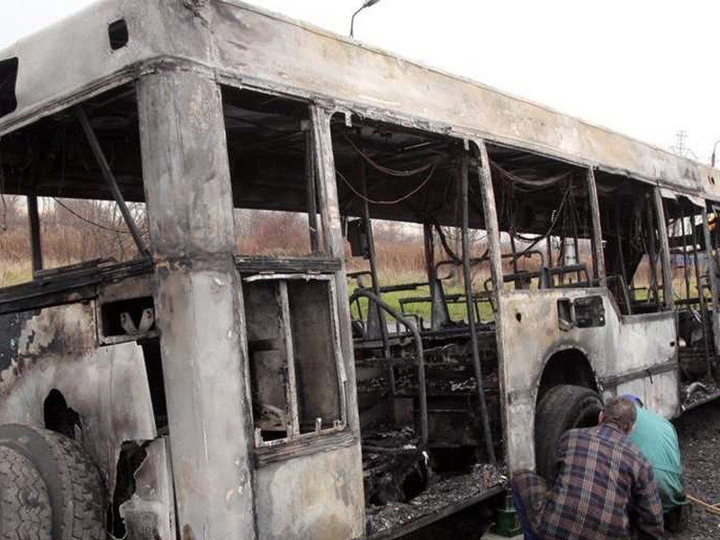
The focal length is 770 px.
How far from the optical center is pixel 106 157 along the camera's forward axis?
14.4 ft

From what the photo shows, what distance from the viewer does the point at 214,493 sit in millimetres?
2808

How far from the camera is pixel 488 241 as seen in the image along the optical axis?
479 cm

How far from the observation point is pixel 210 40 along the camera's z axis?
9.98ft

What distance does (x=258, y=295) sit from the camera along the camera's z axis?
124 inches

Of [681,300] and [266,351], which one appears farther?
[681,300]

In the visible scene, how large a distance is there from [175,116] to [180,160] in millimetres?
168

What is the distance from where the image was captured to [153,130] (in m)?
2.89

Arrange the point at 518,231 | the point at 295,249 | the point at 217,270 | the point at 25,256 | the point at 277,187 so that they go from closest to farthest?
the point at 217,270 < the point at 295,249 < the point at 25,256 < the point at 277,187 < the point at 518,231

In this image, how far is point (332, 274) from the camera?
11.0ft

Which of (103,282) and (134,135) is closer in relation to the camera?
(103,282)

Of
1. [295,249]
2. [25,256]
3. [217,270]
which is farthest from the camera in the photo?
[25,256]

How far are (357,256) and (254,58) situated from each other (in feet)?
10.7

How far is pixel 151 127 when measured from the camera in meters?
2.89

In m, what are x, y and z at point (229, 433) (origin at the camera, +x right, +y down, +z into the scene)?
(-0.48, 0.61, 2.85)

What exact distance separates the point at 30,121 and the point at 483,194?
254cm

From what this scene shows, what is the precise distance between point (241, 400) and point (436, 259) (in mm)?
4207

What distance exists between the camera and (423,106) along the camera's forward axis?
13.9ft

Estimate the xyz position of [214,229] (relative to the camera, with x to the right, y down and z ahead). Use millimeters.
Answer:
(-555, -153, 2928)

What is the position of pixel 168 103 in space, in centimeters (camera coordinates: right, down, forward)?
(-72, -63, 288)

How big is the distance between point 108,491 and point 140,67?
5.65 ft

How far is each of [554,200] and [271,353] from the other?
458 centimetres
